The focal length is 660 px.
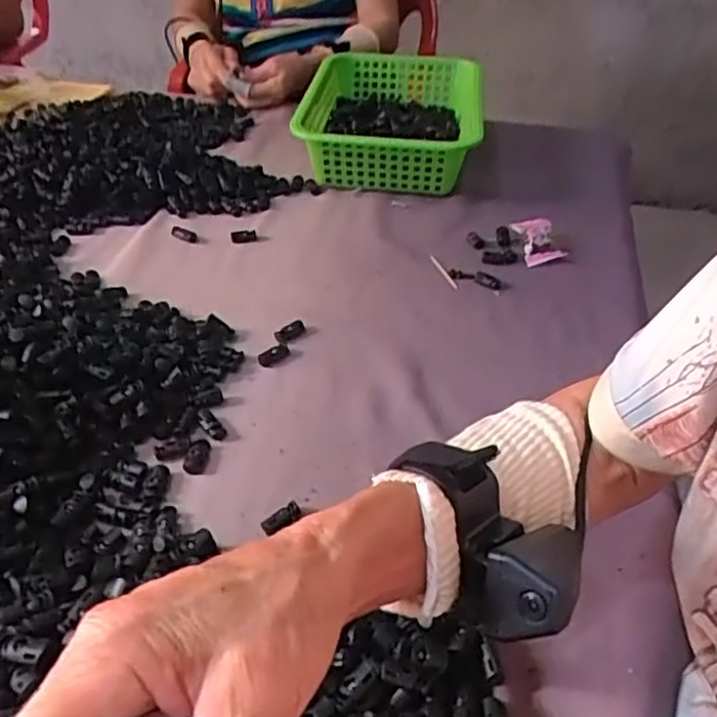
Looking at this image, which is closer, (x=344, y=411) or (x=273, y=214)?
(x=344, y=411)

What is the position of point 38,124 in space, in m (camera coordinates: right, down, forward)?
(-0.389, -0.285, 0.804)

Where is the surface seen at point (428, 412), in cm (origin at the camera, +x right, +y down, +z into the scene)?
(5.6, 4.3, 52.7)

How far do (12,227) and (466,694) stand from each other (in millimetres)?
640

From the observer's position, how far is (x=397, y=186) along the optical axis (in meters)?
0.813

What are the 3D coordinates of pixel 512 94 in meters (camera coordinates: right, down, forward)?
(0.351, -0.601, 1.506)

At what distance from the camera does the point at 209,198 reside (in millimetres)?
768

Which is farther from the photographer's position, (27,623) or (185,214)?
(185,214)

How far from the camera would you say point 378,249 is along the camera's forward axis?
2.348 feet

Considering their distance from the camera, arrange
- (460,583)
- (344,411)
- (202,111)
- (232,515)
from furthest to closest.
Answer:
(202,111), (344,411), (232,515), (460,583)

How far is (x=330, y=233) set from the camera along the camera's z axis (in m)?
0.750

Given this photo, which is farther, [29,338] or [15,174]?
[15,174]

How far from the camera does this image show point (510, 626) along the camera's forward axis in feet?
0.816

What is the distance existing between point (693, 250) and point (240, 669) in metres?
1.824

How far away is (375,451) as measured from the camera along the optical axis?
501mm

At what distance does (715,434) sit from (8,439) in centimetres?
42.3

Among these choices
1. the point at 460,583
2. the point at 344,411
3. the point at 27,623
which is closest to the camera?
the point at 460,583

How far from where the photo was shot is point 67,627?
354 millimetres

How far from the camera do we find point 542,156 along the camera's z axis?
0.863 m

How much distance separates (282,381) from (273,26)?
0.876m

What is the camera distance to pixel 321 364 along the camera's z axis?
22.47 inches

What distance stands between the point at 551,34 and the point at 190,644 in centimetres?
160.4

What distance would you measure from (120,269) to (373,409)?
0.318m
